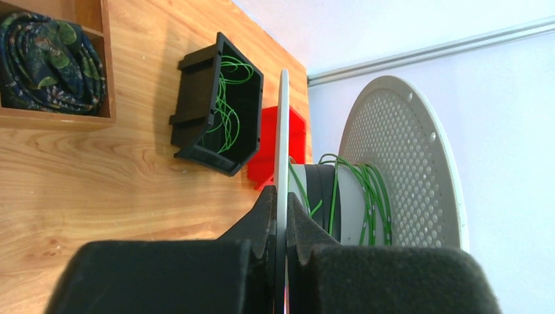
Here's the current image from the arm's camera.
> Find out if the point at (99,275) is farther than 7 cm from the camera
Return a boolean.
False
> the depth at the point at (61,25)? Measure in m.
0.219 m.
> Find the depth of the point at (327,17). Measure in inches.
25.7 in.
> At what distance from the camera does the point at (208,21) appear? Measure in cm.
49.7 cm.
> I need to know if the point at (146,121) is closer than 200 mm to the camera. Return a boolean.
False
